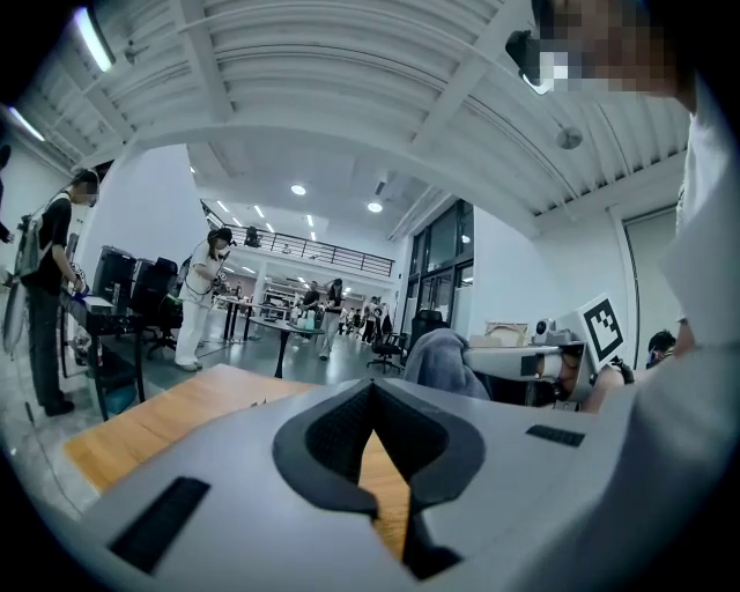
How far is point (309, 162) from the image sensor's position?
4400 millimetres

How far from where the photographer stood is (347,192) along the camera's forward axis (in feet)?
18.02

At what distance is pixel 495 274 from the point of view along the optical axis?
2528 millimetres

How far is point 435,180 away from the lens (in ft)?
4.92

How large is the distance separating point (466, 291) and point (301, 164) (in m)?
5.93

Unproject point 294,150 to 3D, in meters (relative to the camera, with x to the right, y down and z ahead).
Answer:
(-2.223, -4.193, 3.987)

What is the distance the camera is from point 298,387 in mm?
967

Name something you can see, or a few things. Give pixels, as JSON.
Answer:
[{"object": "cloth", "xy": [445, 359]}]

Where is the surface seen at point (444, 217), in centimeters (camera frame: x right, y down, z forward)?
(232.0, -241.0, 498.3)

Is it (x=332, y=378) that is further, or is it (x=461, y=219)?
(x=461, y=219)

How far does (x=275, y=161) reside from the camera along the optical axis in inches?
171.73

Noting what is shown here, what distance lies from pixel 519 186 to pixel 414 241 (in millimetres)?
5213

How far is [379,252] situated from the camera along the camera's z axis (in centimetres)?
703.4

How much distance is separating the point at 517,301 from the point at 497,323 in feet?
1.47

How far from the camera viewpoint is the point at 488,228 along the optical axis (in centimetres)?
278.0

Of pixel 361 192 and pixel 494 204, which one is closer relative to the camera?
pixel 494 204

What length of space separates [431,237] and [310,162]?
15.046ft

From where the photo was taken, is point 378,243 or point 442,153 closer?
point 442,153
